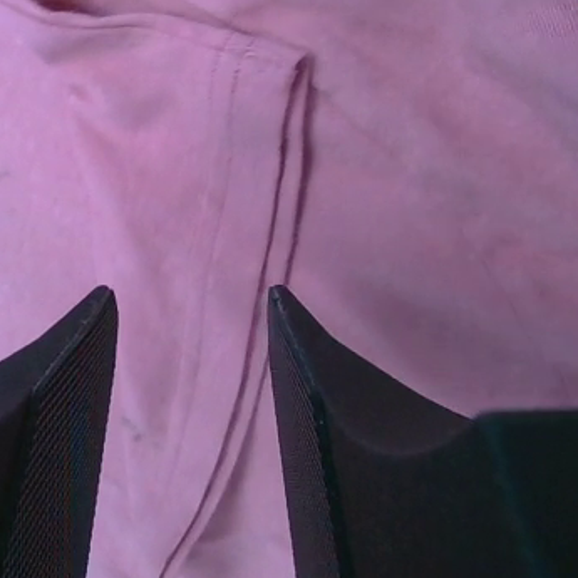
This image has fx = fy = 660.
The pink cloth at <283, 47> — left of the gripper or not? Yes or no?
No.
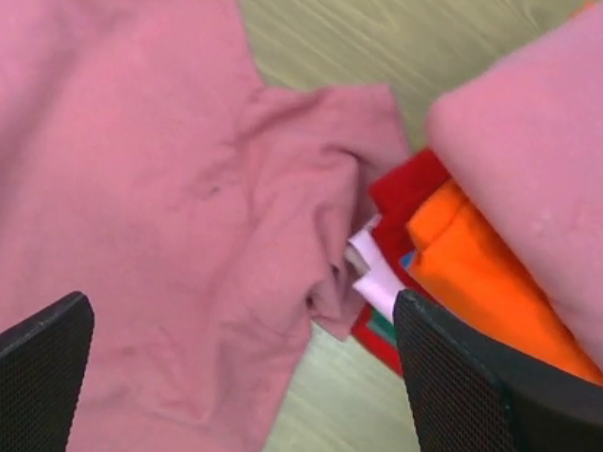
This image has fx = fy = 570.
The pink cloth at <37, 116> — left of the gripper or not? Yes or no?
Yes.
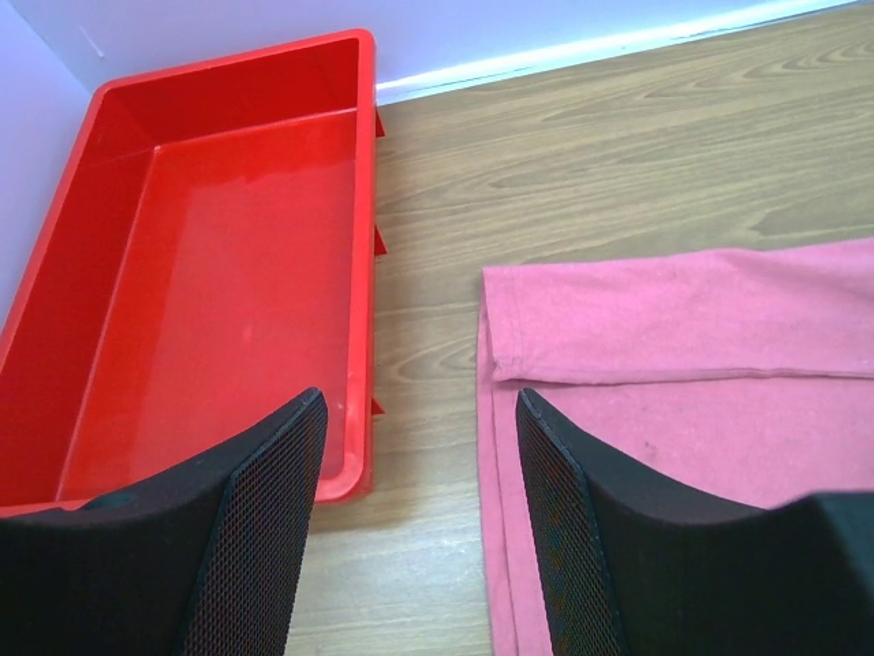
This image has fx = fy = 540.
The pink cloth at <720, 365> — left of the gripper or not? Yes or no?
No.
